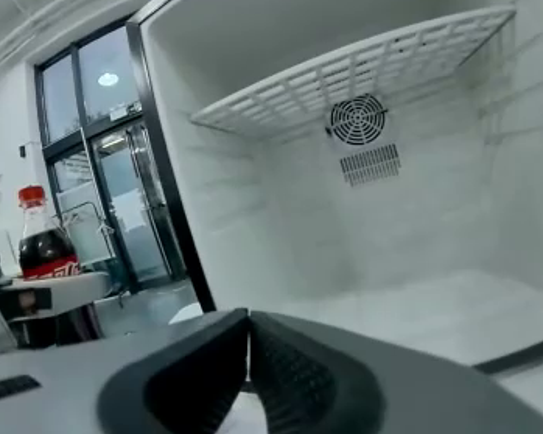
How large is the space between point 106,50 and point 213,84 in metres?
4.382

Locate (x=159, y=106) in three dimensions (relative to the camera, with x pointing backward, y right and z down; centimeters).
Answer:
(-20.1, -10.9, -10.8)

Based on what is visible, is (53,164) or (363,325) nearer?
(363,325)

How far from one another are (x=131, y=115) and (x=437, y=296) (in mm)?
3795

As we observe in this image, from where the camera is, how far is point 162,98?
200mm

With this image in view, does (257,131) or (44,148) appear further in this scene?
(44,148)

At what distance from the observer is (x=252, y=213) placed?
32.6cm

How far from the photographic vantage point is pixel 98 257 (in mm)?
3117

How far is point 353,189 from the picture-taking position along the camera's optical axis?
1.186ft

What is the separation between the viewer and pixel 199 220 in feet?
0.722

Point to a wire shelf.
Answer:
(367, 64)

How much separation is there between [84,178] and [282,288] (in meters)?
3.967

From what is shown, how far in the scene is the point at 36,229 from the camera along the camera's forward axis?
0.173 m

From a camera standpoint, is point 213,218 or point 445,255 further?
point 445,255

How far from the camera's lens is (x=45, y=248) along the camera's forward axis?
6.82 inches

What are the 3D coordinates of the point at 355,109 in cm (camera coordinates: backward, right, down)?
(-32.0, 12.6, -15.7)

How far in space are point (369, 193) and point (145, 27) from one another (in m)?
0.372

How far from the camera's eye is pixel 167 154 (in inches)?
8.19
